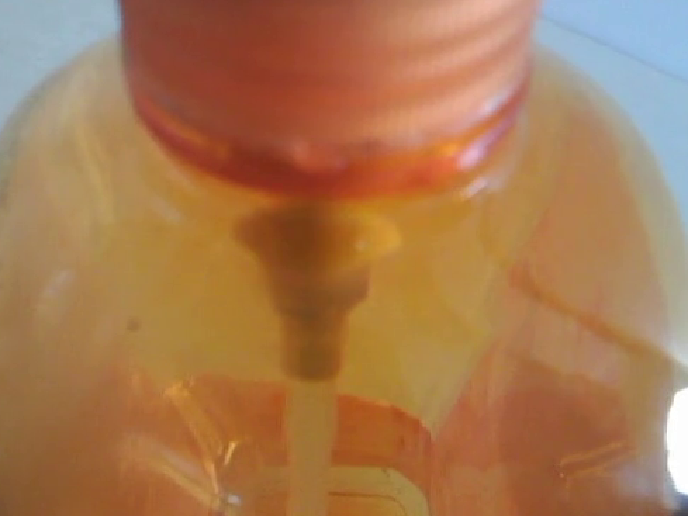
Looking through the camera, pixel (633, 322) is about 0.411 meters away.
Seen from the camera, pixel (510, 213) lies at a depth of 0.418 meters.
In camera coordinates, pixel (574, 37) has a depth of 0.535 meters.
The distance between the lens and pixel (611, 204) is 0.459 meters.
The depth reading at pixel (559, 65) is 0.531 meters.
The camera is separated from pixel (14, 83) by 0.311 meters.
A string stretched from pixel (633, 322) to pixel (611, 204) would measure 0.086 meters.
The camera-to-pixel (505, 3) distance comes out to 0.476 meters.
